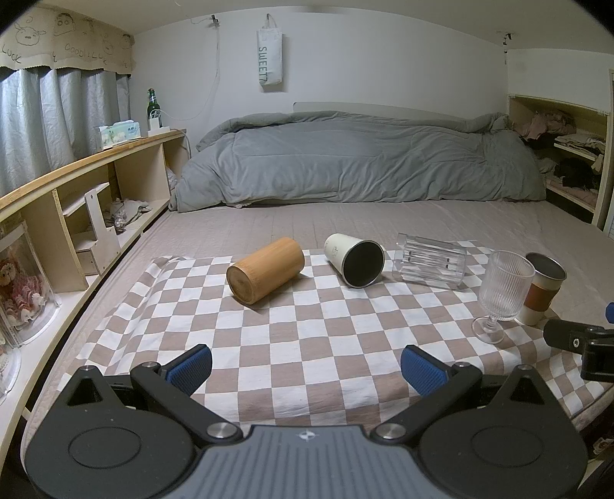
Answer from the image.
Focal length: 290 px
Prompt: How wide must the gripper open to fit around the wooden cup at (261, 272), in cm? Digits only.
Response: 6.7

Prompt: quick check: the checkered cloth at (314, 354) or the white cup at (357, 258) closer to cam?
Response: checkered cloth

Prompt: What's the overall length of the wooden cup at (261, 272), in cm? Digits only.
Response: 13.3

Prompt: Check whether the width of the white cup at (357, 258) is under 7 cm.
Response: Nope

